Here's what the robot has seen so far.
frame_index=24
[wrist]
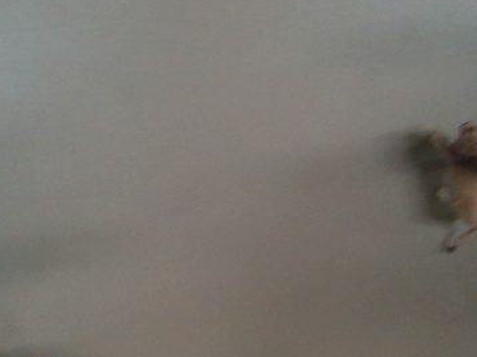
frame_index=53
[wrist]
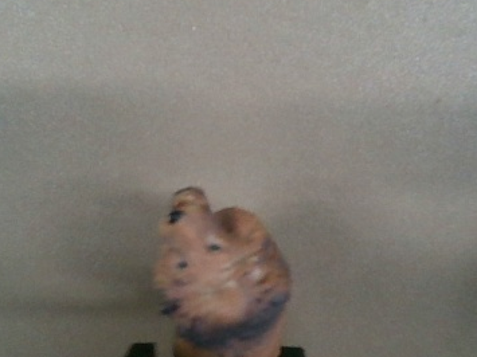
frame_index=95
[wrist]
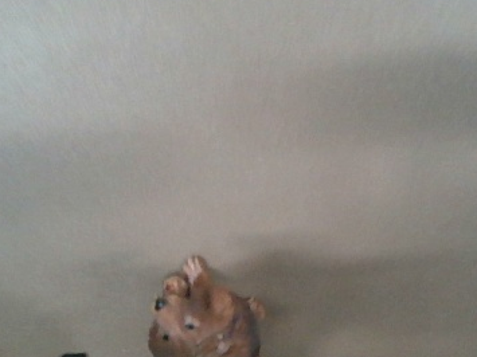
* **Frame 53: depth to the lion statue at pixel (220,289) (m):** 0.113
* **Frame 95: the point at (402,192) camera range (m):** 0.197
